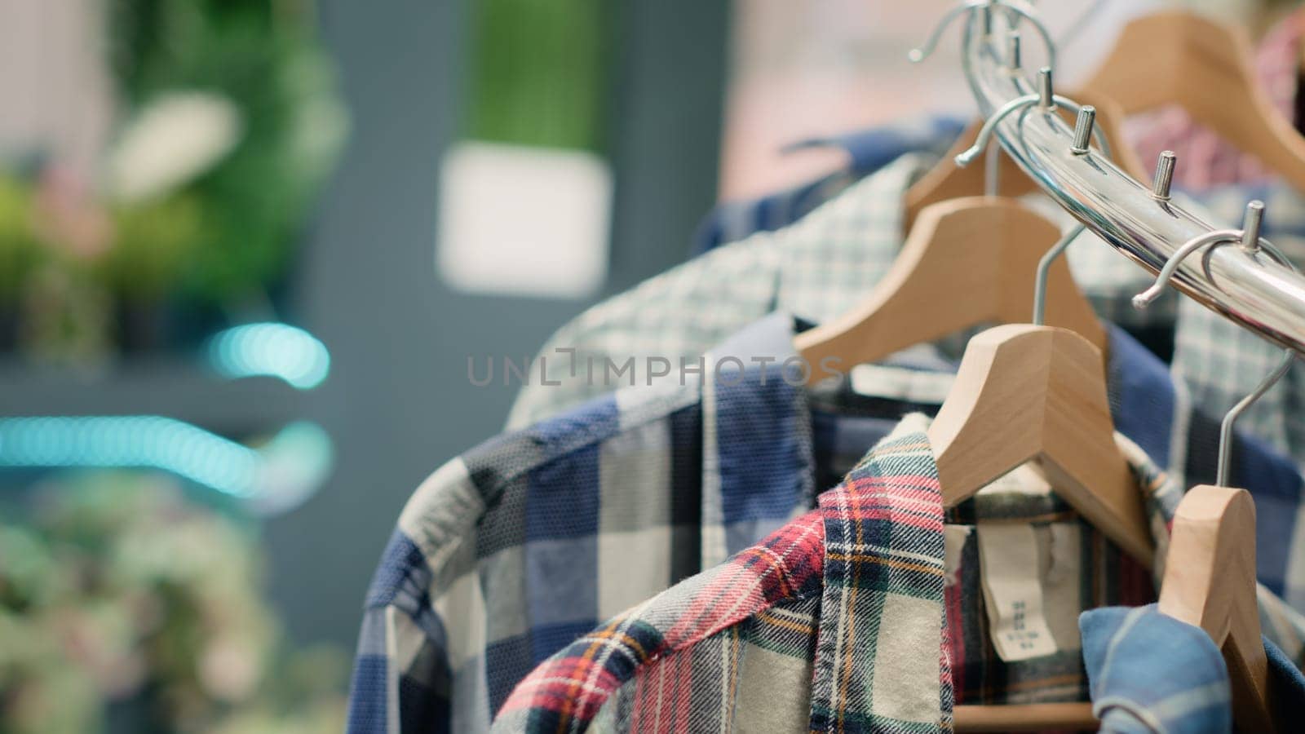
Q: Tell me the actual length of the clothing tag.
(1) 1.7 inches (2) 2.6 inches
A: (2) 2.6 inches
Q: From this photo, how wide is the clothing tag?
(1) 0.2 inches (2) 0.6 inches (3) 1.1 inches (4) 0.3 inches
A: (3) 1.1 inches
